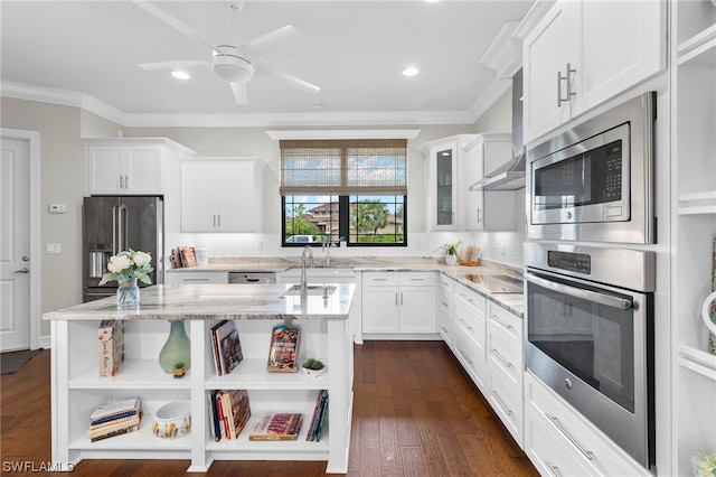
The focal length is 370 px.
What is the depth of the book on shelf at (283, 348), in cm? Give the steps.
Edges: (284, 324), (279, 372)
Physical size ≈ 27.6 cm
Size in pixels = √((284 − 279)² + (372 − 324)²) = 48 px
Depth = focal length × physical size / size in pixels = 370 × 27.6 / 48 = 212.8 cm
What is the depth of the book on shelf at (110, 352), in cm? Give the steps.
Edges: (110, 320), (110, 377)
Physical size ≈ 31.8 cm
Size in pixels = 377 − 320 = 57 px
Depth = focal length × physical size / size in pixels = 370 × 31.8 / 57 = 206.4 cm
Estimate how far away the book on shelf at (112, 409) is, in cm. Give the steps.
Edges: (90, 417), (141, 404)
Physical size ≈ 30.1 cm
Size in pixels = √((141 − 90)² + (417 − 404)²) = 53 px
Depth = focal length × physical size / size in pixels = 370 × 30.1 / 53 = 210.1 cm
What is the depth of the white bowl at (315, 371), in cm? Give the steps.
Edges: (302, 370), (326, 369)
Physical size ≈ 13.4 cm
Size in pixels = √((326 − 302)² + (370 − 369)²) = 24 px
Depth = focal length × physical size / size in pixels = 370 × 13.4 / 24 = 206.6 cm
